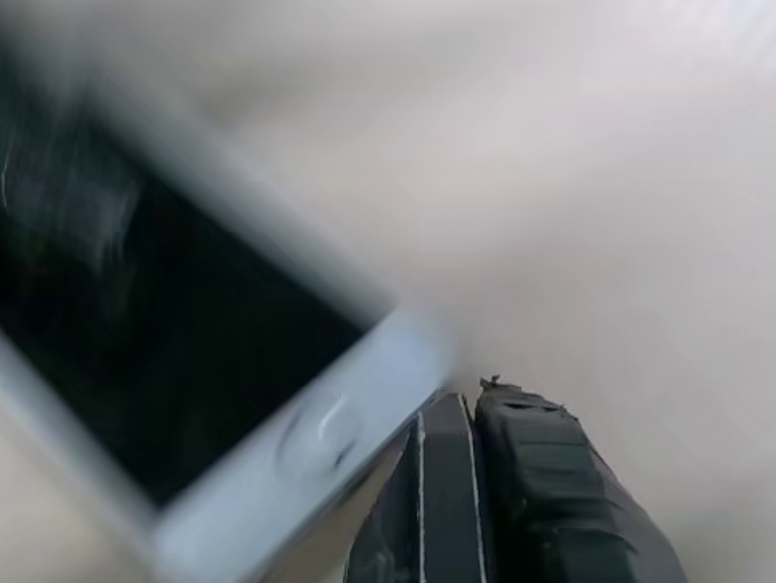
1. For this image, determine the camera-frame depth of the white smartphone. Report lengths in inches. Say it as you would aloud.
four inches
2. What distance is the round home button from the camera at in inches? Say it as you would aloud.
four inches
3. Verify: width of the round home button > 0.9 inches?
no
